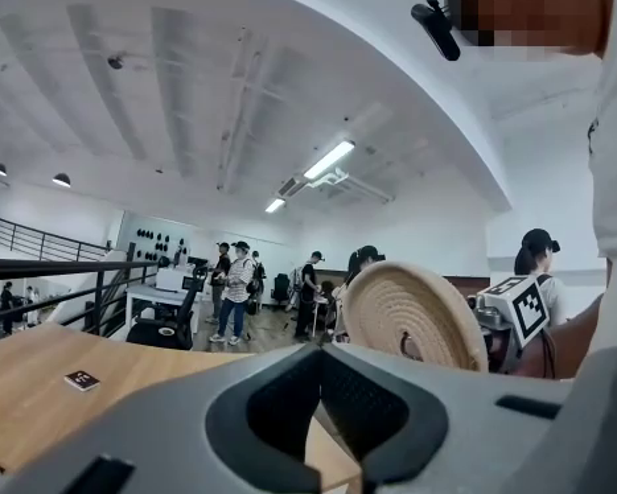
Query: Depth estimate for pixel <342, 243>, please.
Result: Approximately 4.57 meters
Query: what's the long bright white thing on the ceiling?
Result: It's a ceiling light fixture, switched on.
Query: At what distance from the camera does pixel <290, 239> appear?
Result: Approximately 6.42 meters
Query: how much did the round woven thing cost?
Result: Can't tell its price from a photo.
Query: how far away is pixel <152, 341> from the camera in this shot
Result: Approximately 1.39 meters
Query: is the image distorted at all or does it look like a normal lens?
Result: Wide fisheye distortion, slightly soft
Query: Of pixel <484, 262> and the spot at <415, 313>, which is a longer way from the camera?
Result: Pixel <484, 262>
